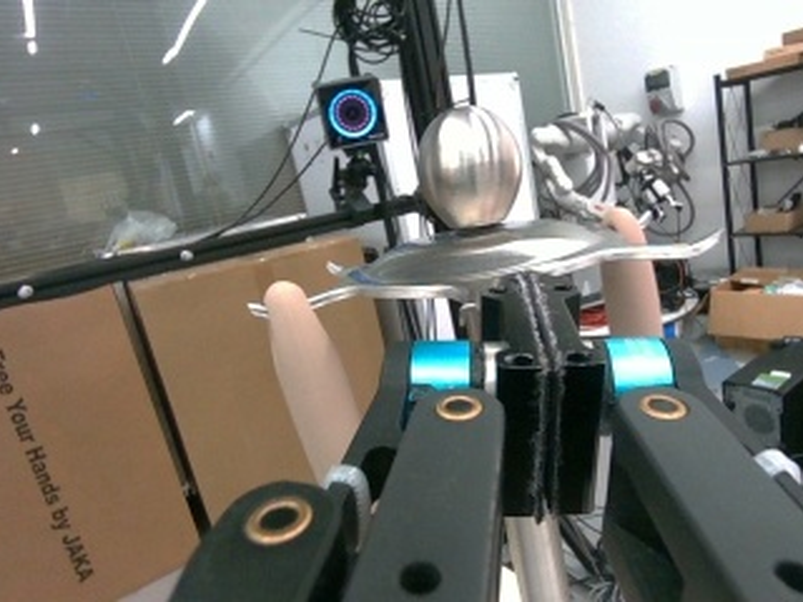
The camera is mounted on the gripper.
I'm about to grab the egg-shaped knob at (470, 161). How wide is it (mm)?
That'd be about 30mm.

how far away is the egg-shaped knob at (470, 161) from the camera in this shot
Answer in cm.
Depth: 15.7cm.

